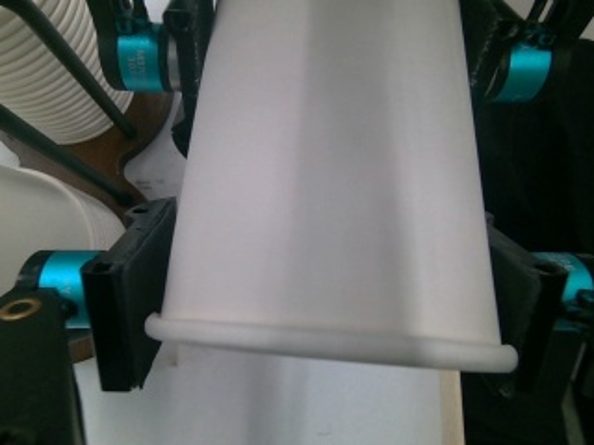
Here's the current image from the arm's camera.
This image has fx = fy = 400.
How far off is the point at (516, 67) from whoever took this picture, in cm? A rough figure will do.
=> Its depth is about 8 cm.
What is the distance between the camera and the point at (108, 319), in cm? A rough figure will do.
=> It's about 7 cm away.
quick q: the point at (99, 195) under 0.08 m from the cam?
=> No.
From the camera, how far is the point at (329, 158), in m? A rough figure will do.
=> It's roughly 0.07 m from the lens.
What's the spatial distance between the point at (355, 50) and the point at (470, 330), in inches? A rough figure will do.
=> Close to 2 in.
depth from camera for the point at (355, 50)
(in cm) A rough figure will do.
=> 7 cm, roughly.
